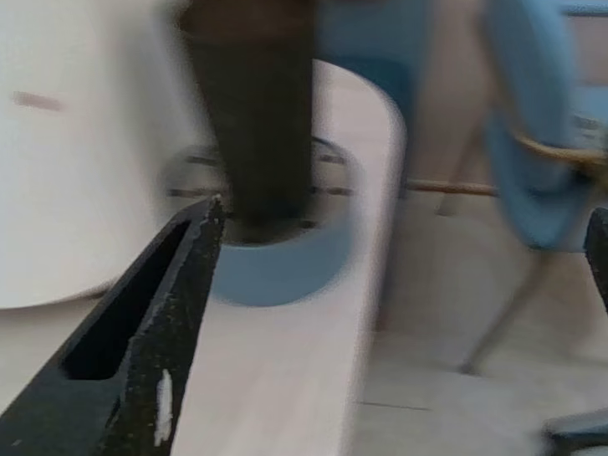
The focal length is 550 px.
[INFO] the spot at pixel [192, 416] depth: 30 cm
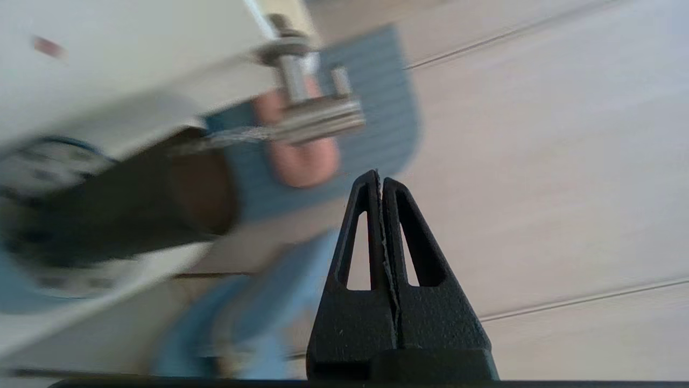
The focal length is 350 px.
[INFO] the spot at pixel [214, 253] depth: 137 cm
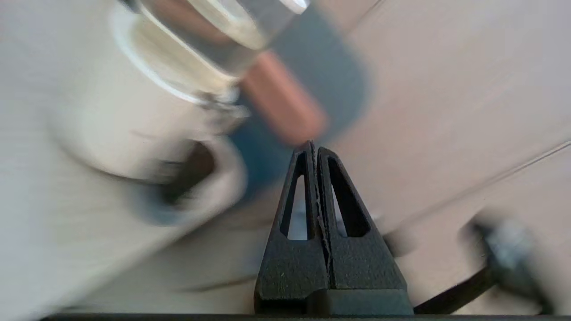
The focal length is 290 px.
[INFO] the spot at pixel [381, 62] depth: 128 cm
